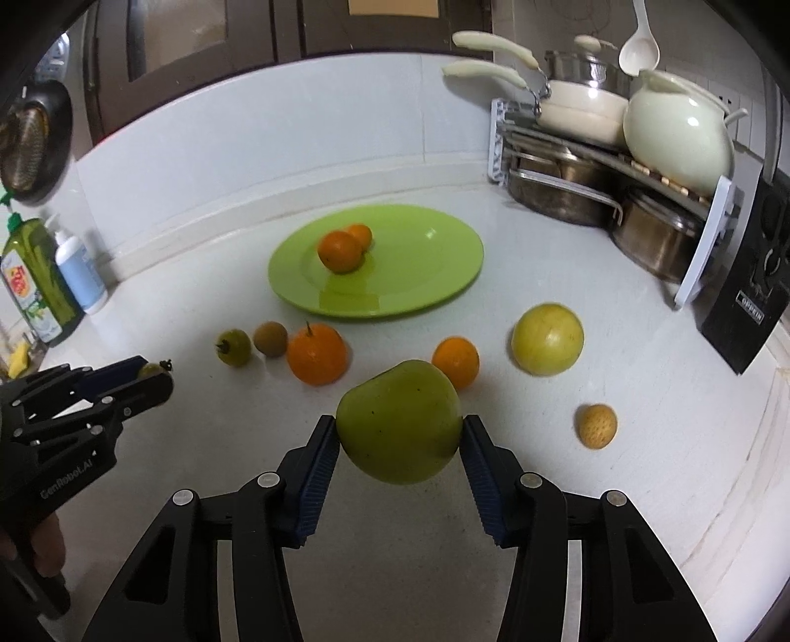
Which one is farther, camera-wise: the green apple at pixel (399, 424) or the green plate?
the green plate

open gripper how much for the green apple at pixel (399, 424)? Round it. Don't use digits.
five centimetres

Judging from the image, how far is the large orange at pixel (316, 355) from the green plate at pixel (423, 257)? Round it. Don't use digits.
seventeen centimetres

